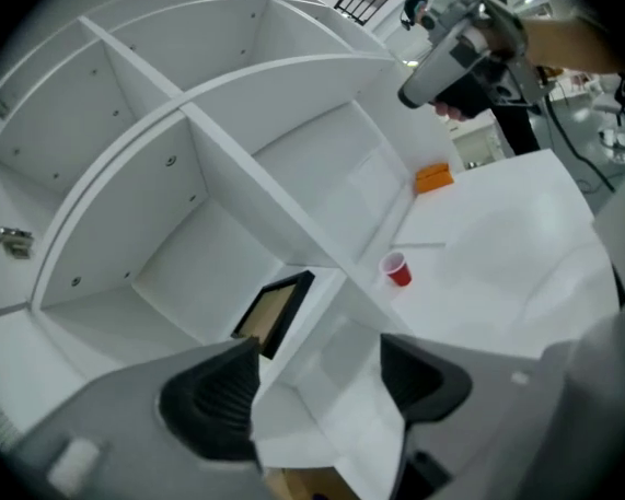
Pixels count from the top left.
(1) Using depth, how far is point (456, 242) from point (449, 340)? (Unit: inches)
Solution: The distance is about 10.3 inches.
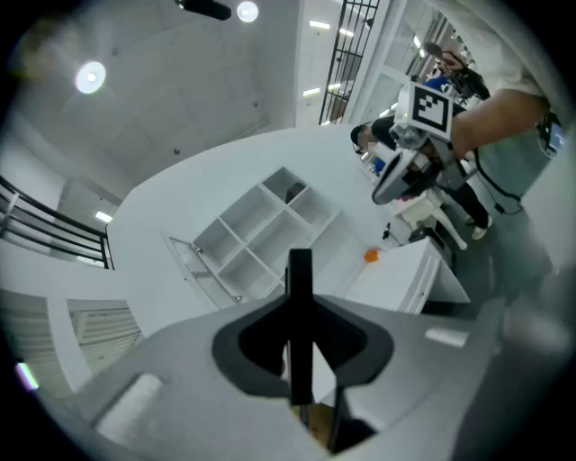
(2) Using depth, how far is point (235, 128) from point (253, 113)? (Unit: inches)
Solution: The distance is about 31.5 inches.
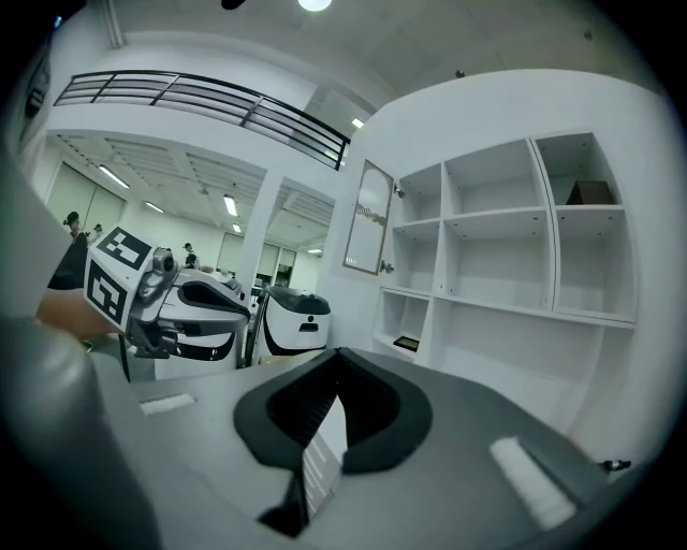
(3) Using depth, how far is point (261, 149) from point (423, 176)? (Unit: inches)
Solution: The distance is about 76.1 inches.
